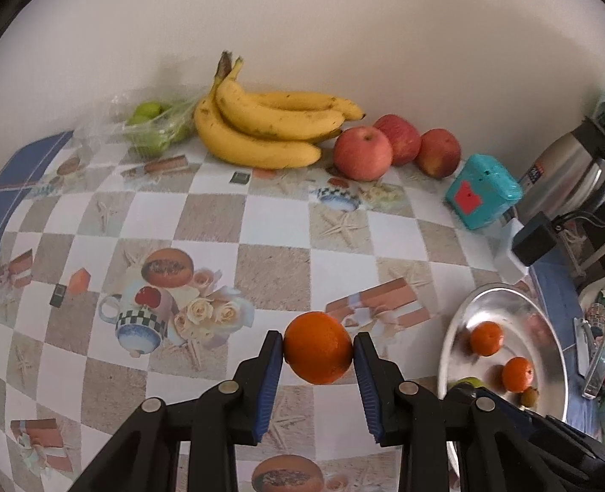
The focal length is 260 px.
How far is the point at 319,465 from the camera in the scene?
5.58 inches

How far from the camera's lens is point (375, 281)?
239mm

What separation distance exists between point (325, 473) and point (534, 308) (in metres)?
0.298

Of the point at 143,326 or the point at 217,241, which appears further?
the point at 217,241

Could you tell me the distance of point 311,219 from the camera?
0.879 ft

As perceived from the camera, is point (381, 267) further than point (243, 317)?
Yes

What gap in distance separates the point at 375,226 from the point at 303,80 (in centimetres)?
25.5

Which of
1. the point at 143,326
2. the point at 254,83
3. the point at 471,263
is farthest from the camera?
the point at 254,83

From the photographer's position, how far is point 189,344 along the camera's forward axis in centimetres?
18.2

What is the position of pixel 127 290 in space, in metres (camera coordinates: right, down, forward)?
(-0.159, 0.036, 0.195)

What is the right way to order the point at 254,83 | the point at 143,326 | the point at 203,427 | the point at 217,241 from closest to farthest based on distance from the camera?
the point at 203,427 → the point at 143,326 → the point at 217,241 → the point at 254,83

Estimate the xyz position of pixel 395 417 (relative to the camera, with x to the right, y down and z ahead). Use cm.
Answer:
(2.7, 4.9, 6.0)

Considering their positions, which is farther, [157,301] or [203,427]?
[157,301]

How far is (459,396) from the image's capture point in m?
0.119

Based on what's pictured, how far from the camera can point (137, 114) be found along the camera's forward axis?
0.310 metres

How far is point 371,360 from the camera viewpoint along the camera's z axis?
87 mm

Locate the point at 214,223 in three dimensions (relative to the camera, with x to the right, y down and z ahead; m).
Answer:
(-0.086, -0.023, 0.246)

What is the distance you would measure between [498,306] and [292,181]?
283 mm

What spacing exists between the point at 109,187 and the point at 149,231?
4.22 inches

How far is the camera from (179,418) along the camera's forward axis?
2.40 inches

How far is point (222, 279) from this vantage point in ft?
0.712

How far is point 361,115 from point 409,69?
12.9cm

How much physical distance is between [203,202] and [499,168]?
377 mm
